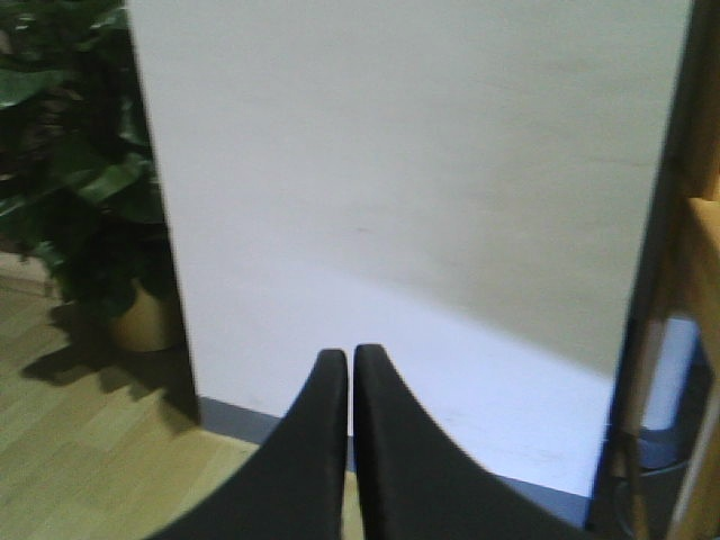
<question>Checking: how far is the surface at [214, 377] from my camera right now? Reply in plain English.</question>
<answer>Estimated at 1360 millimeters.</answer>
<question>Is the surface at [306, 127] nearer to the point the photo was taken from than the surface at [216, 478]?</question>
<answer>Yes.</answer>
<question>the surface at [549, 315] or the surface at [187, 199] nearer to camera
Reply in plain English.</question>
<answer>The surface at [549, 315] is in front.</answer>
